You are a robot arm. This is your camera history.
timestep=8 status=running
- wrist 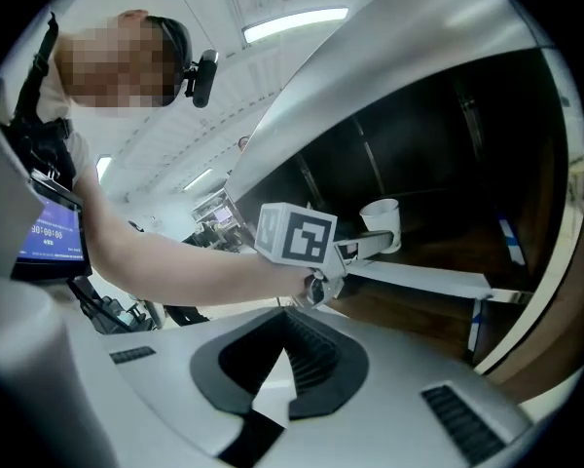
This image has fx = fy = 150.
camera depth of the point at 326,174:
68.9 centimetres
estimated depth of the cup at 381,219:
23.0 centimetres
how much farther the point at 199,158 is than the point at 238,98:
118.9 centimetres
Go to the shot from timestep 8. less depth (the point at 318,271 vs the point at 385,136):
the point at 318,271
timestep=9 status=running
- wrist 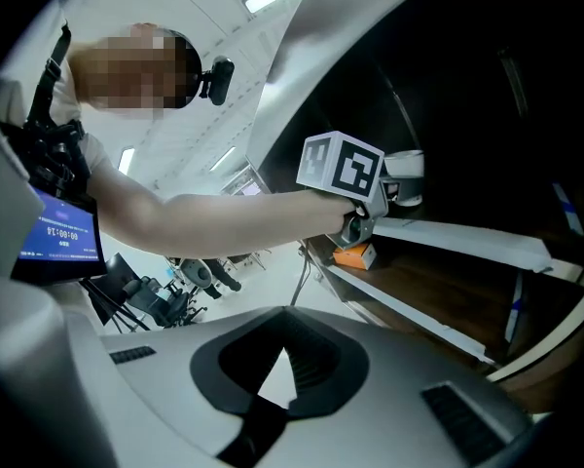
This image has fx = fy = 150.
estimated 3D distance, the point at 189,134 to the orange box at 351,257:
384.3 centimetres
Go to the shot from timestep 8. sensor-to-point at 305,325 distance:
8.3 centimetres
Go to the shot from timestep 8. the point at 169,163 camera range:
277.6 centimetres
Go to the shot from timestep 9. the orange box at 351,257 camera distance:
55.5 centimetres
